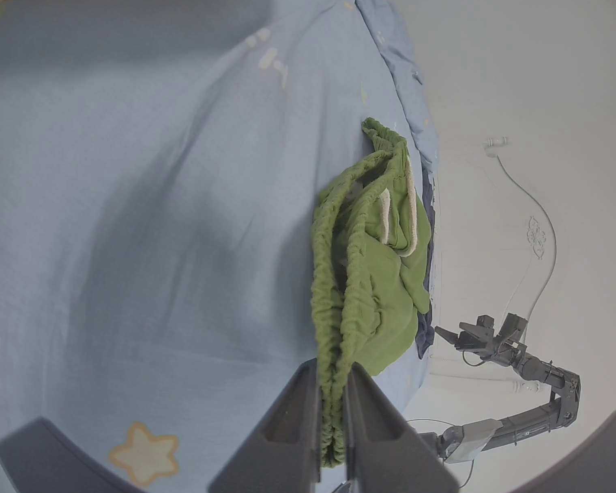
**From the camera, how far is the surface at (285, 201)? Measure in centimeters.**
14.5 centimeters

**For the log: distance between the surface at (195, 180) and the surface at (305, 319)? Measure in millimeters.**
120 millimeters

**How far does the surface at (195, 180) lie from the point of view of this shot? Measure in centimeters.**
9.4 centimeters

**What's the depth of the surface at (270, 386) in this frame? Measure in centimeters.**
12.3 centimeters

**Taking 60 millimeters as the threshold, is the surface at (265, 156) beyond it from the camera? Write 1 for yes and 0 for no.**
1

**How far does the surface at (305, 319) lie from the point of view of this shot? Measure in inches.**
6.2 inches

